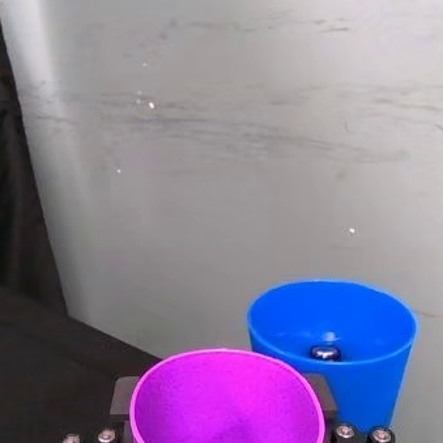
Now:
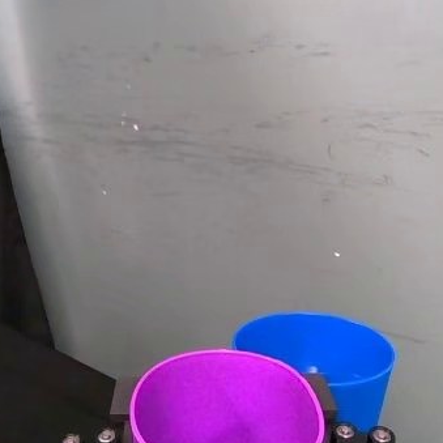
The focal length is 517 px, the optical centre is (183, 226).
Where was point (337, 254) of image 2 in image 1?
[352, 230]
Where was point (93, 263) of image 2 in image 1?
[108, 241]
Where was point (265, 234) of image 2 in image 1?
[280, 211]
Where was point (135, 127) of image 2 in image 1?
[151, 105]
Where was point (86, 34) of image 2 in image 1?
[104, 12]
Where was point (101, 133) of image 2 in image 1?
[117, 112]
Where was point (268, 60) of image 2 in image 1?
[285, 36]
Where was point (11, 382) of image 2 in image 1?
[32, 348]
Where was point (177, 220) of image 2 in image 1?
[192, 197]
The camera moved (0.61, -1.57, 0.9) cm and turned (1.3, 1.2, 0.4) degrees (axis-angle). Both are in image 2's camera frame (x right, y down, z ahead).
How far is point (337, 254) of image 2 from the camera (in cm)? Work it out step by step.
Match in image 1: (352, 230)
Lens distortion: small
With the camera's turn undone = (352, 230) rotated by (-1.3, -1.2, -0.4) degrees = (340, 241)
Disparity in y = 241 − 254 = -13 px
Pixels from centre = 241 − 226 = 15 px
Depth = (focal length × move down − pixels from centre × move ahead) ÷ disparity = (517 × (-1.57) − 15 × 0.9) ÷ (-13) = (-811.69 − 13.5) ÷ (-13) = -825.19 ÷ (-13) = 63.5 cm
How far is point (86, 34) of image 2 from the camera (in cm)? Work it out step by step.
Match in image 1: (104, 12)
Lens distortion: small
With the camera's turn undone = (104, 12) rotated by (-1.3, -1.2, -0.4) degrees = (92, 25)
Disparity in y = 25 − 34 = -9 px, too small to triangulate
Depth by eye ≈ 78.2 cm
